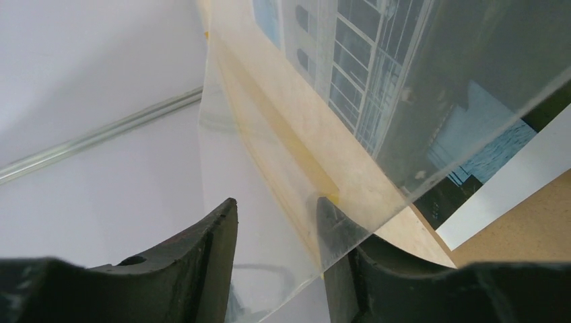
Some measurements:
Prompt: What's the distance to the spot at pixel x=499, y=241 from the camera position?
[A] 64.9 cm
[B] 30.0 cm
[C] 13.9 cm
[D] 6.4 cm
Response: [C]

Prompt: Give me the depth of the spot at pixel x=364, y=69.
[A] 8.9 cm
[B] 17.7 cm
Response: [B]

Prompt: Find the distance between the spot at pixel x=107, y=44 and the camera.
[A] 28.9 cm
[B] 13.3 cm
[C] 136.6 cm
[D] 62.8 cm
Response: [D]

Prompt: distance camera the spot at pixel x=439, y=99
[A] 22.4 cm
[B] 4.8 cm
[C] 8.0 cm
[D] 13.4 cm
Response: [D]

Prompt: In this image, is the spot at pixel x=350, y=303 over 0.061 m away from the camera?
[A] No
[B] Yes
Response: [B]

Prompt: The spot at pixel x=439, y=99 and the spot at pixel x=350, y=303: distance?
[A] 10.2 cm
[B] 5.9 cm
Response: [A]

